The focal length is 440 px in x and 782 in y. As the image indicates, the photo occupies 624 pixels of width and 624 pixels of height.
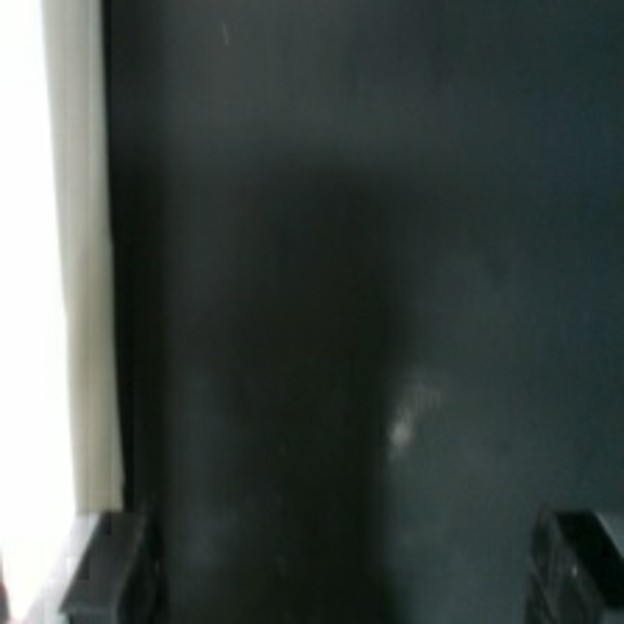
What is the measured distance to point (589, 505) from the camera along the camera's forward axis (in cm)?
16.1

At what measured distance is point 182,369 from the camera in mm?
142

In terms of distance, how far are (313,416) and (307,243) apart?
35 mm

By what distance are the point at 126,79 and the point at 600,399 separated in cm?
16.1

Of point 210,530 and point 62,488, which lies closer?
point 62,488

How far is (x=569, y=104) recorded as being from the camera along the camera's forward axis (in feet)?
0.417

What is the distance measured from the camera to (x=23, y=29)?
0.313ft

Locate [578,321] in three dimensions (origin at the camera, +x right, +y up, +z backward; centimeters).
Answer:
(8.5, -0.3, -14.3)

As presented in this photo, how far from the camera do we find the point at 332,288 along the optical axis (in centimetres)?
13.7

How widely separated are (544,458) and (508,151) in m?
0.066

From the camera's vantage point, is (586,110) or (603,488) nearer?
(586,110)

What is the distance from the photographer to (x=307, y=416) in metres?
0.148

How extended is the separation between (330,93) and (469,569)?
0.112m

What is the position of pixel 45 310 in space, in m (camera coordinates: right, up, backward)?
(-0.067, 0.000, -0.110)

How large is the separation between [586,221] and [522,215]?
20 mm

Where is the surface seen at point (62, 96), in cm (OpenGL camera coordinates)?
(-6.1, 2.8, -10.5)

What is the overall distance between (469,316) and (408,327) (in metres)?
0.020

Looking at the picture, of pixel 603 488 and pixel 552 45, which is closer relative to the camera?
pixel 552 45

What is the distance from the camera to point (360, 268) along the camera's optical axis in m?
0.136

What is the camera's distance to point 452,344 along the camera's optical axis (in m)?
0.143

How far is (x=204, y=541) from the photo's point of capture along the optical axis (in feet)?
0.519
